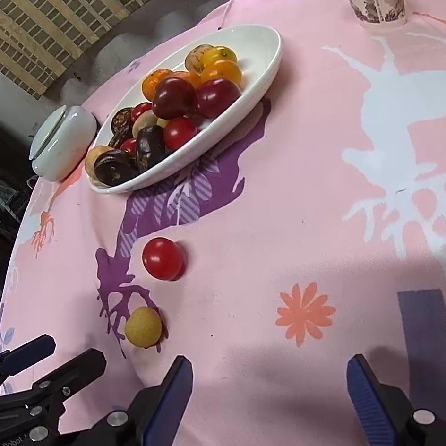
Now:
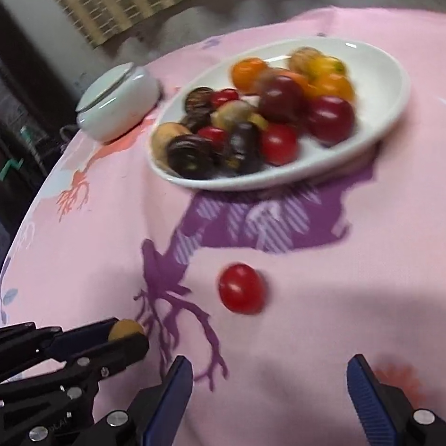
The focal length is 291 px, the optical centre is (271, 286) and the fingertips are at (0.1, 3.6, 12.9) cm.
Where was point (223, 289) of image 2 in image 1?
[146, 263]
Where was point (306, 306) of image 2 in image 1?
[218, 259]
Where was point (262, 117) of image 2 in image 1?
[161, 118]
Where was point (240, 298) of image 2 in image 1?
[160, 266]
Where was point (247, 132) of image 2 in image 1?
[150, 134]
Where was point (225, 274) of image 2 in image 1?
[146, 250]
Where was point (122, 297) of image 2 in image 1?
[89, 303]
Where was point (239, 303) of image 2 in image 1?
[161, 270]
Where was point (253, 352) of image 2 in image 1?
[182, 309]
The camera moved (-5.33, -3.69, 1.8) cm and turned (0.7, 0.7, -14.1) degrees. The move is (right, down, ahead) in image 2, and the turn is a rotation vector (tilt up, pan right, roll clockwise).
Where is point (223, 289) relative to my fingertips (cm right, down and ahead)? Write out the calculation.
Match in image 1: (146, 263)
Lens distortion: too large to triangulate
Depth ≈ 16.9 cm
Right of the camera = (x − centre x) × depth ÷ focal length = (223 − 271) × 16.9 ÷ 291 = -2.8 cm
Down from the camera = (y − centre y) × depth ÷ focal length = (289 − 286) × 16.9 ÷ 291 = 0.2 cm
From the fingertips = (right, down, depth) − fingertips = (-2.8, 0.2, 16.9) − (0.1, 3.6, 12.9) = (-2.9, -3.4, 4.0) cm
Would the fingertips close on that exact spot? no
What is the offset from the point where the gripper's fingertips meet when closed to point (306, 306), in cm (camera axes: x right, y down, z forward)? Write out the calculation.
Match in image 1: (218, 259)
Lens distortion: small
With the camera's turn undone = (218, 259) rotated by (-0.7, -0.7, 14.1) degrees = (222, 250)
Parallax in x = 222 − 306 = -84 px
Pixels from centre = 222 − 271 = -49 px
Depth = (focal length × move right − pixels from centre × move ahead) ÷ parallax = (291 × (-5.33) − (-49) × 1.8) ÷ (-84) = (-1551.03 − (-88.2)) ÷ (-84) = -1462.83 ÷ (-84) = 17.4 cm
Right of the camera = (x − centre x) × depth ÷ focal length = (306 − 271) × 17.4 ÷ 291 = 2.1 cm
Down from the camera = (y − centre y) × depth ÷ focal length = (306 − 286) × 17.4 ÷ 291 = 1.2 cm
From the fingertips = (right, down, depth) − fingertips = (2.1, 1.2, 17.4) − (0.1, 3.6, 12.9) = (2.0, -2.4, 4.5) cm
Would the fingertips close on that exact spot? no
